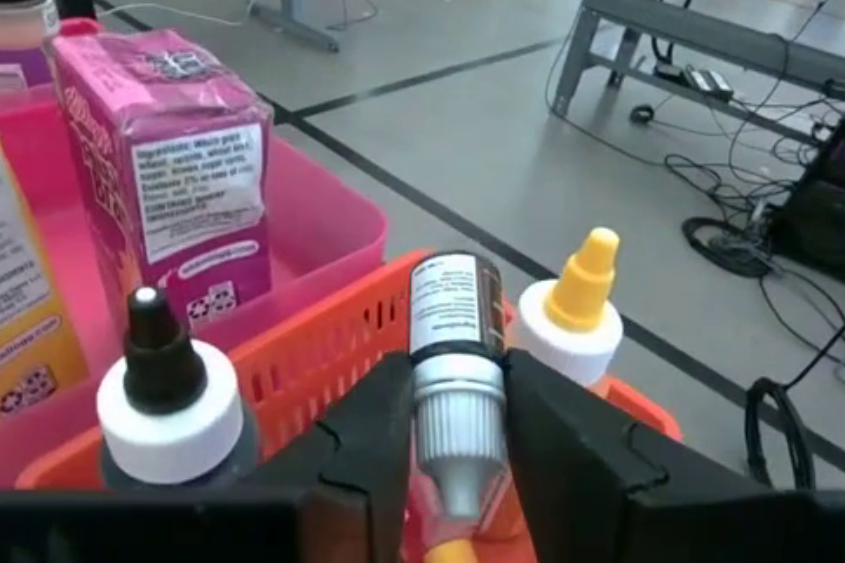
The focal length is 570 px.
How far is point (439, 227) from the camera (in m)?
1.788
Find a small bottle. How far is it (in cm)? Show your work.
Position in the image: (180, 431)
Edge pixels: (99, 389), (237, 386)
Size in pixels = √((237 − 99)² + (389 − 386)²) = 138 px
Real size ≈ 2.7 cm
Distance from the camera = focal length × real size ÷ size in pixels = 570 × 2.7 ÷ 138 = 11.2 cm
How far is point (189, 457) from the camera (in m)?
0.108
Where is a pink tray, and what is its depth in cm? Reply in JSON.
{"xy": [328, 227], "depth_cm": 24.4}
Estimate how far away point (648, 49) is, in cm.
262.4
